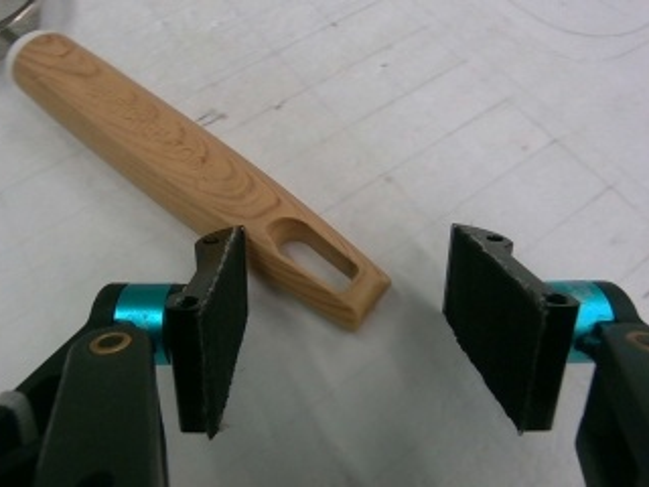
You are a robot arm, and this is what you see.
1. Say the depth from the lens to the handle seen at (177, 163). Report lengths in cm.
It's about 10.7 centimetres away.
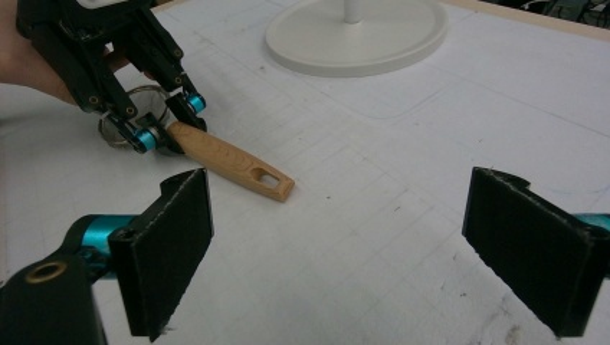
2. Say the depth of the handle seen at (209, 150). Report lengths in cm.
It's about 22.8 centimetres away.
